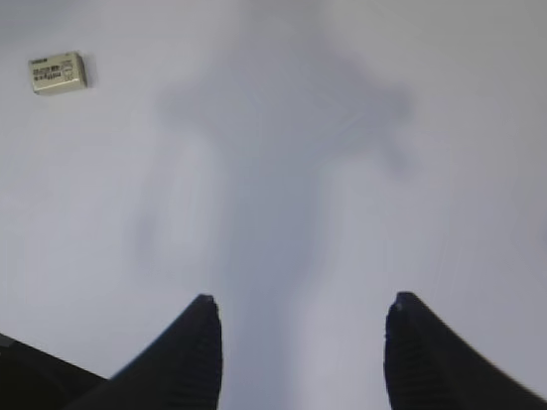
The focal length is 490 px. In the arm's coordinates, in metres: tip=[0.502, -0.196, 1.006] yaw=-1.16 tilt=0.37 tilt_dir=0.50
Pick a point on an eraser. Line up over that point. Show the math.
Eraser: at (59, 73)
Where the gripper would land: (304, 223)
Error right in the image ≈ -0.163 m
Error up in the image ≈ 0.102 m
Image right, in the arm's axes = (cos(yaw), sin(yaw)) = (cos(-1.16), sin(-1.16)) = (0.399, -0.917)
Image up, in the arm's axes = (-sin(yaw), cos(yaw)) = (0.917, 0.399)
Move = error right · image right + error up · image up = -0.163 · (0.399, -0.917) + 0.102 · (0.917, 0.399) = (0.028, 0.190) m
Target = tip + move = (0.502, -0.196) + (0.028, 0.190) = (0.530, -0.006) m
Length of the move = √(0.028² + 0.190²) = 0.192 m
Lined up before the move (within 0.02 m)? 0.192 ≥ 0.02, so no
